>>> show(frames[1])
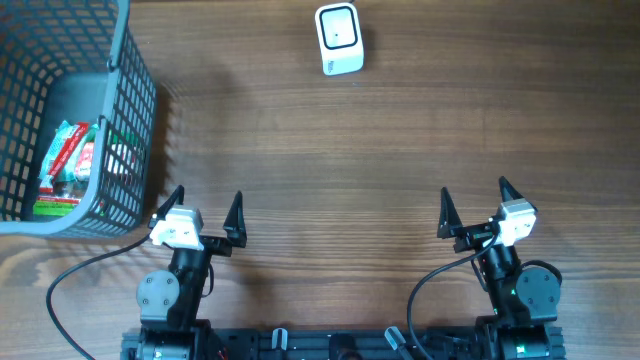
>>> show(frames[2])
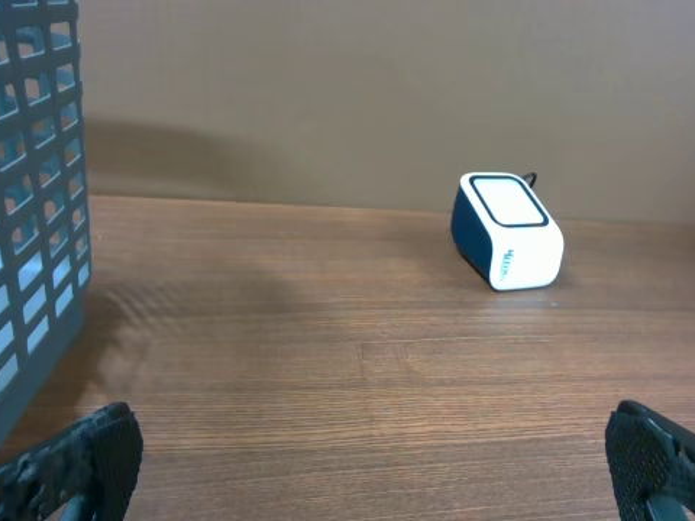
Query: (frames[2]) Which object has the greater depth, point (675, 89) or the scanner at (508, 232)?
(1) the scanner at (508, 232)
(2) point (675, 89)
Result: 2
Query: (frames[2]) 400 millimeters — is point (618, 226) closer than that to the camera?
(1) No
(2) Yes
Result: 1
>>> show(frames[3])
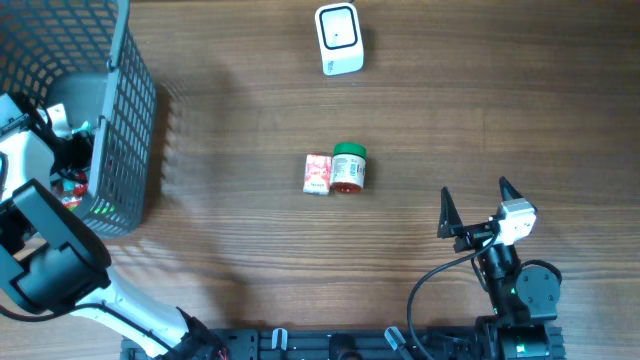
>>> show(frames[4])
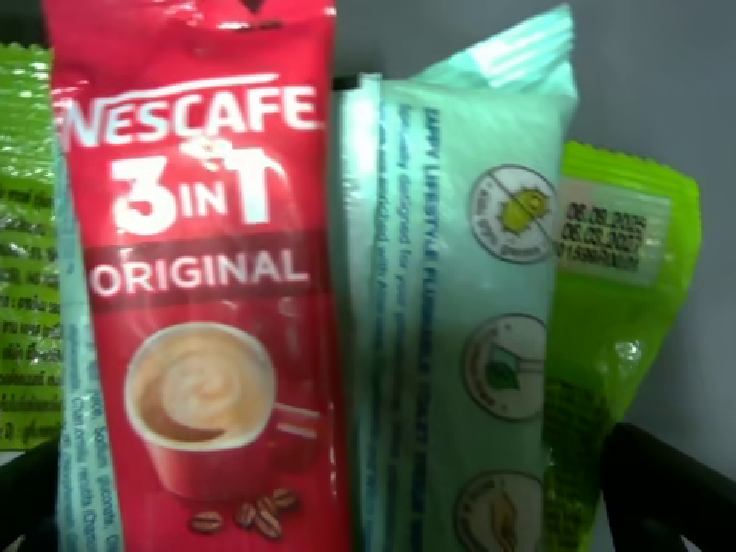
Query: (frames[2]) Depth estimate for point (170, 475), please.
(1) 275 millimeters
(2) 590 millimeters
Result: 1
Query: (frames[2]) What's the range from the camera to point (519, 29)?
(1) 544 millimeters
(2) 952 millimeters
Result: 1
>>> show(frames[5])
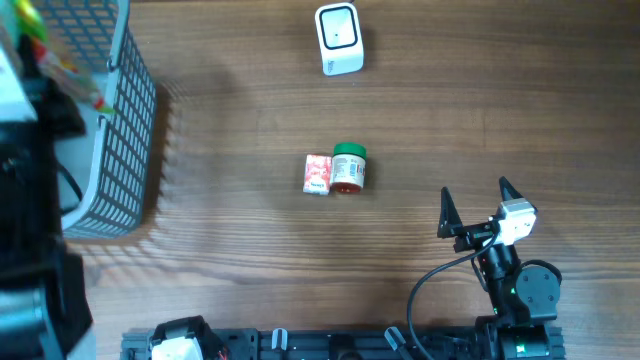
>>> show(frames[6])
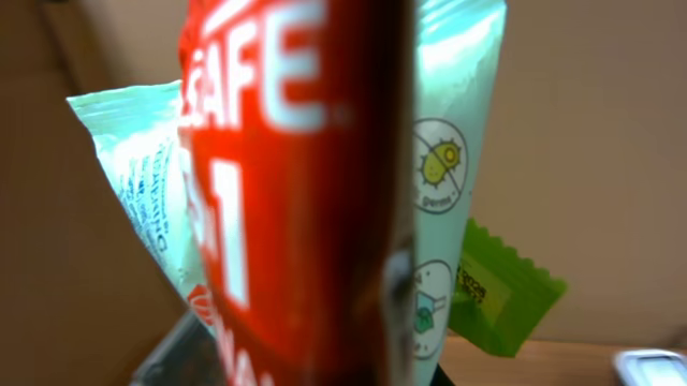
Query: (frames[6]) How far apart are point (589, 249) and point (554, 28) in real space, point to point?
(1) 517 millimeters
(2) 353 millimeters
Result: 2
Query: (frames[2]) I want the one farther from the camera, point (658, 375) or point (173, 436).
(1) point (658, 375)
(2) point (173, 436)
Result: 1
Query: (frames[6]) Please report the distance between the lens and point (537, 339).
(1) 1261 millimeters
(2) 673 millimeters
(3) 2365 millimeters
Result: 2
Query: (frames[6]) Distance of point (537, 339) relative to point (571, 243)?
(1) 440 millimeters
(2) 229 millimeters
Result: 2
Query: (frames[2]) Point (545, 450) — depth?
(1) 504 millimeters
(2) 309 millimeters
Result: 2
